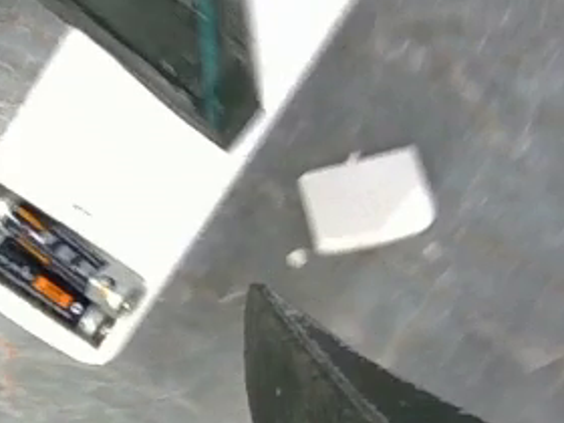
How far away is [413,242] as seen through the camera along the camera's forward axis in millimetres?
384

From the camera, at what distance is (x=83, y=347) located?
212mm

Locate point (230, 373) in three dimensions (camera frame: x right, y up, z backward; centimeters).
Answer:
(-2.3, -6.8, -37.1)

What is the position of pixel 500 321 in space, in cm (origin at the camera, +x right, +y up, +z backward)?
(8.6, -4.5, -38.3)

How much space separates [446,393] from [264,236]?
0.097 metres

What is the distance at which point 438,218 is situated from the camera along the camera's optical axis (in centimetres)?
38.6

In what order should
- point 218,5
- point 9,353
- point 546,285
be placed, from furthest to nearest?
point 546,285 > point 9,353 > point 218,5

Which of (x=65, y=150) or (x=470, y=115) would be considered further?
(x=470, y=115)

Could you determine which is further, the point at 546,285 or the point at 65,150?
the point at 546,285

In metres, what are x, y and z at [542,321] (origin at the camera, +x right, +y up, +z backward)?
(0.103, -0.045, -0.385)

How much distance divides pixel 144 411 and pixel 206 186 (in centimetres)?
18.4

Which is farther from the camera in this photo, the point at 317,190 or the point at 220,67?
the point at 317,190

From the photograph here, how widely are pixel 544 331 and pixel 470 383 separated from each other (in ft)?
0.121

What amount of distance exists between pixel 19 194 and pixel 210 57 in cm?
5.7

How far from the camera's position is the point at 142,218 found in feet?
0.688

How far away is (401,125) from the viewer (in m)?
0.388

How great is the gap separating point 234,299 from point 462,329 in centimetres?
9.4

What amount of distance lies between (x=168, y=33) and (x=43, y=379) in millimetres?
213

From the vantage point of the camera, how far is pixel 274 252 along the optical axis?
1.239ft

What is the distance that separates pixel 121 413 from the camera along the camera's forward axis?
1.196 ft

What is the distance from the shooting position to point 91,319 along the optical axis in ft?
0.694

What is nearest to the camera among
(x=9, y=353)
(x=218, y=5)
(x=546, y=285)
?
(x=218, y=5)

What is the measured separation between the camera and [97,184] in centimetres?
20.8
